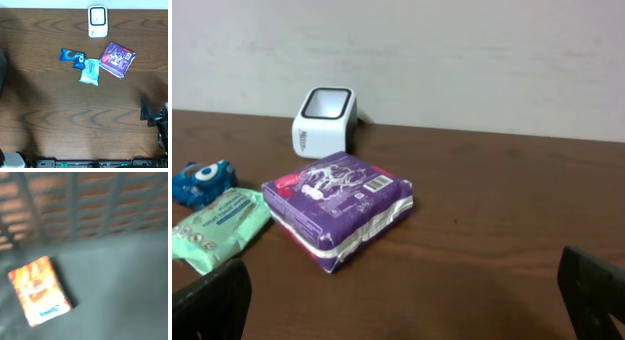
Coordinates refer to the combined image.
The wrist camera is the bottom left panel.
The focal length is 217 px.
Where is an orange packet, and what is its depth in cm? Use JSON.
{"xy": [41, 290], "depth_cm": 25.7}
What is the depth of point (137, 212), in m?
0.22
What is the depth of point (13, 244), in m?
0.26
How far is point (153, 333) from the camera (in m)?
0.28
